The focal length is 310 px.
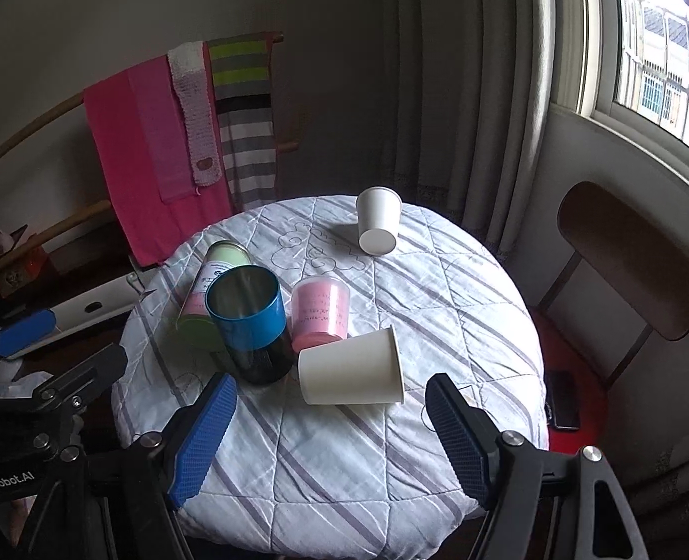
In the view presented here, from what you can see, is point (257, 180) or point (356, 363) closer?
point (356, 363)

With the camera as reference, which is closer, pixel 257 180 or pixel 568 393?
pixel 568 393

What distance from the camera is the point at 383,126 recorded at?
1.249m

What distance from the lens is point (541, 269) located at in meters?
0.819

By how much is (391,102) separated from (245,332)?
123.6cm

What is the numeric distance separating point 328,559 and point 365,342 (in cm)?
20.8

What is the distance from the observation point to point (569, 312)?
2.404 feet

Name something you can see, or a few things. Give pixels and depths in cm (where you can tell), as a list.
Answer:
- pink container (321, 312): 31.1 cm
- counter (335, 496): 21.7 cm
- blue tumbler (250, 323): 24.0 cm
- chair (630, 266)

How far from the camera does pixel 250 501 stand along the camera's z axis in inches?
8.30

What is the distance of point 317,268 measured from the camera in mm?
441

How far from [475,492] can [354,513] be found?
7.78 inches

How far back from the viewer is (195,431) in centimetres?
7.8

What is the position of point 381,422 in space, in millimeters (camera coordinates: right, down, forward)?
(36, 134, 271)

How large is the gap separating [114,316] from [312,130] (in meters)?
1.366

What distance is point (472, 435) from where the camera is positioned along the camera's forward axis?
78 mm

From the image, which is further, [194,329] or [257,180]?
[257,180]

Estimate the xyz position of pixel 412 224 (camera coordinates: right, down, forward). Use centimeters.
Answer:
(11.6, -9.5, 51.7)

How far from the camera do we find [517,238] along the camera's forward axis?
35.18 inches
